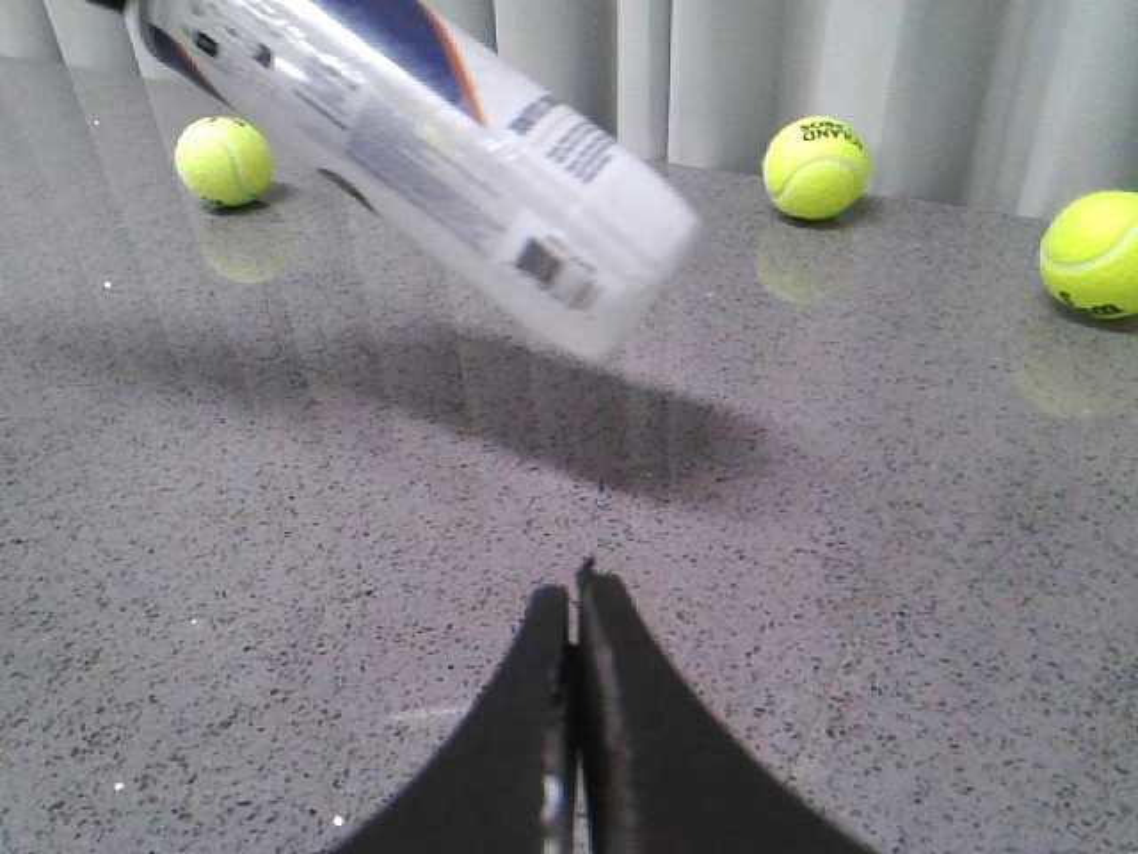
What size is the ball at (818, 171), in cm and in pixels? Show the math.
True size: about 6.8 cm
Opposite edges: (779, 132), (851, 204)
Size in pixels = sqrt((851 - 779)^2 + (204 - 132)^2) = 102 px
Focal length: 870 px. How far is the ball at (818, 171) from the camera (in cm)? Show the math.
Distance from the camera = focal length * true size / size in pixels = 870 * 6.8 / 102 = 58.0 cm
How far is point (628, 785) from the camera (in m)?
0.070
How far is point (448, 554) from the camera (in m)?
0.352
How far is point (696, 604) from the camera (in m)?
0.325
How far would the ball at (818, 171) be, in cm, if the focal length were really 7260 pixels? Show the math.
Distance from the camera = focal length * true size / size in pixels = 7260 * 6.8 / 102 = 484.0 cm
